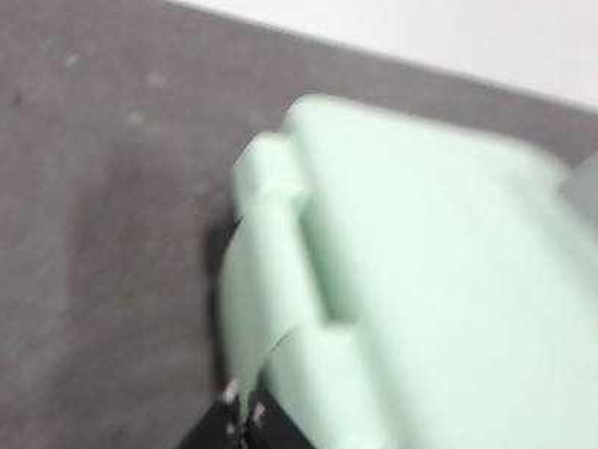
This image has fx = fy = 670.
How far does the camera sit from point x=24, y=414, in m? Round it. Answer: 0.25 m.
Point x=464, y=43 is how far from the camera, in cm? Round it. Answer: 79 cm.
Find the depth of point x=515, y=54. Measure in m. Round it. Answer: 0.81 m.
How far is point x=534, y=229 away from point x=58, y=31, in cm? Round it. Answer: 41 cm.
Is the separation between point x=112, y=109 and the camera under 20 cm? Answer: No.
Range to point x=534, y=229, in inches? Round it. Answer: 13 in.
